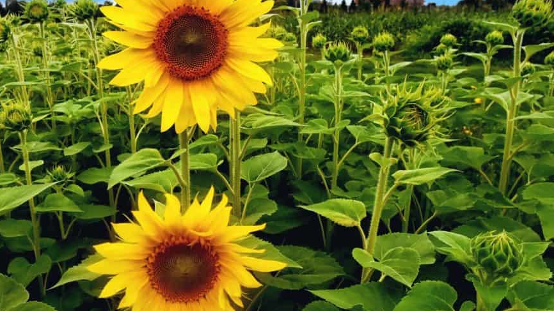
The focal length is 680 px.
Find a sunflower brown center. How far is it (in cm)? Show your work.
Pixel: (191, 42)
Opposite edges: (172, 11), (210, 73)
Span in the image = √((210 − 172)² + (73 − 11)²) = 73 px
Actual span ≈ 8.6 cm
Distance from the camera = focal length × actual span / span in the image = 680 × 8.6 / 73 = 80.1 cm
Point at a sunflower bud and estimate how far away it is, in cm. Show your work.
Pixel: (412, 115)
Opposite edges: (372, 117), (446, 112)
Span in the image = √((446 − 372)² + (117 − 112)²) = 74 px
Actual span ≈ 9.2 cm
Distance from the camera = focal length × actual span / span in the image = 680 × 9.2 / 74 = 84.5 cm
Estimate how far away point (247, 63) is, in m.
0.787
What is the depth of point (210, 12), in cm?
78.7
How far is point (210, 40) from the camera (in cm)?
79.6
